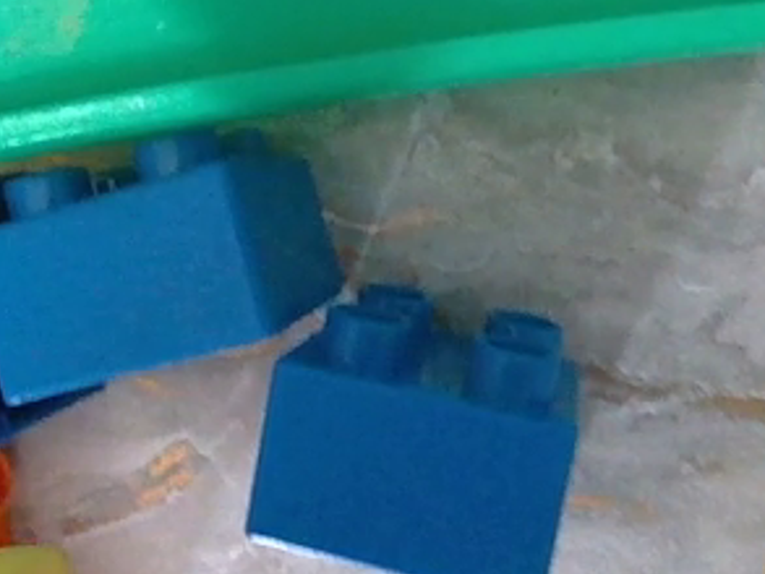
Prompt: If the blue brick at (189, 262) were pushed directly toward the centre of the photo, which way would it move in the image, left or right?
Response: right

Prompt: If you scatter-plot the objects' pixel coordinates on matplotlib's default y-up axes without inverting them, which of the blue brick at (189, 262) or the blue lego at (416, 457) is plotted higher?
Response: the blue lego

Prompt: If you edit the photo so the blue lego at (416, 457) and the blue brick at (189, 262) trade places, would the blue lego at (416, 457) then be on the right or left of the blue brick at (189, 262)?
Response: left

